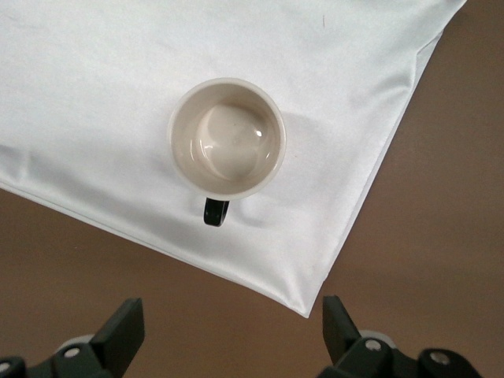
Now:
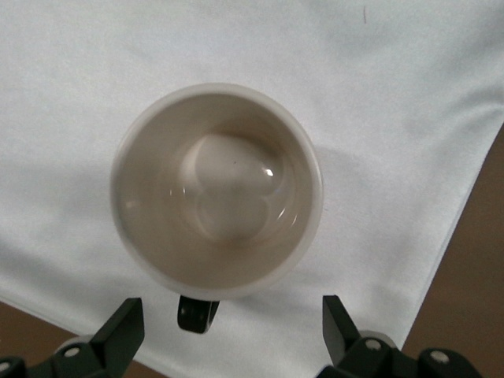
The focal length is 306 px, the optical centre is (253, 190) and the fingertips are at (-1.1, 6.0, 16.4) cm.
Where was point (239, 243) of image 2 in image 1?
[238, 178]
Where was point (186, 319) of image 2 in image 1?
[209, 217]
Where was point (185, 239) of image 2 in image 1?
[203, 174]
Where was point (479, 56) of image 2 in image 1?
[395, 53]
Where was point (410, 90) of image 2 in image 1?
[352, 75]
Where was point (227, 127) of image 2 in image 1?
[229, 101]
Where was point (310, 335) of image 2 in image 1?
[284, 238]
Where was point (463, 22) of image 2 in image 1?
[387, 29]
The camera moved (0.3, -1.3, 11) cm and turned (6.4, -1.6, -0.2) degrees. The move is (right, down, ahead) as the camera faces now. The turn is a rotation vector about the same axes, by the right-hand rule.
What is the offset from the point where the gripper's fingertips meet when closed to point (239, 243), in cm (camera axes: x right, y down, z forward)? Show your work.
Match in image 1: (238, 178)
Lens distortion: small
Corrected for the turn = (238, 178) rotated by (-6.4, 1.6, 0.2) degrees = (247, 212)
Disparity in y = 212 - 243 = -31 px
Pixels from centre = 212 - 190 = 22 px
Depth = (focal length × move down - pixels from centre × move ahead) / disparity = (306 × (-1.3) - 22 × 11) / (-31) = (-397.8 - 242) / (-31) = -639.8 / (-31) = 20.6 cm
Right of the camera = (x - centre x) × depth / focal length = (239 - 253) × 20.6 / 306 = -0.9 cm
Down from the camera = (y - centre y) × depth / focal length = (243 - 190) × 20.6 / 306 = 3.6 cm
From the fingertips = (right, down, depth) - fingertips = (-0.9, 3.6, 20.6) - (-1.1, 6.0, 16.4) = (0.2, -2.4, 4.2) cm
If I closed now, would that point be between the fingertips? no
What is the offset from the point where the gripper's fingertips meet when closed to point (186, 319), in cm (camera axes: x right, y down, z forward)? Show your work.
Match in image 1: (209, 217)
Lens distortion: small
Corrected for the turn = (209, 217) rotated by (-6.4, 1.6, 0.2) degrees = (217, 252)
Disparity in y = 252 - 319 = -67 px
Pixels from centre = 252 - 190 = 62 px
Depth = (focal length × move down - pixels from centre × move ahead) / disparity = (306 × (-1.3) - 62 × 11) / (-67) = (-397.8 - 682) / (-67) = -1079.8 / (-67) = 16.1 cm
Right of the camera = (x - centre x) × depth / focal length = (186 - 253) × 16.1 / 306 = -3.5 cm
Down from the camera = (y - centre y) × depth / focal length = (319 - 190) × 16.1 / 306 = 6.8 cm
From the fingertips = (right, down, depth) - fingertips = (-3.5, 6.8, 16.1) - (-1.1, 6.0, 16.4) = (-2.4, 0.8, -0.3) cm
If I closed now, would that point be between the fingertips? maybe
